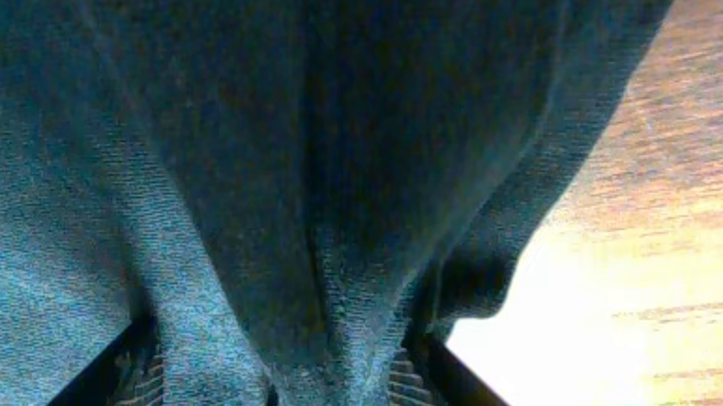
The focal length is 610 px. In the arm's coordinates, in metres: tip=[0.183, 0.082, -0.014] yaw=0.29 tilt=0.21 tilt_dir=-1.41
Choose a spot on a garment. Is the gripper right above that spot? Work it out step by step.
Garment: at (180, 64)
Spot straight below the gripper: (272, 362)
Gap right in the picture ≈ -0.009 m
Gap up in the picture ≈ 0.054 m
Picture right, in the arm's axes = (cos(yaw), sin(yaw)) = (cos(0.29), sin(0.29)) = (0.958, 0.286)
Picture up, in the arm's axes = (-sin(yaw), cos(yaw)) = (-0.286, 0.958)
Move = gap right × picture right + gap up × picture up = -0.009 × (0.958, 0.286) + 0.054 × (-0.286, 0.958) = (-0.024, 0.049) m
New position = tip + move = (0.183, 0.082) + (-0.024, 0.049) = (0.159, 0.131) m
Length of the move = √((-0.024)² + 0.049²) = 0.055 m
Lined up (within 0.02 m)? 0.055 ≥ 0.02, so no
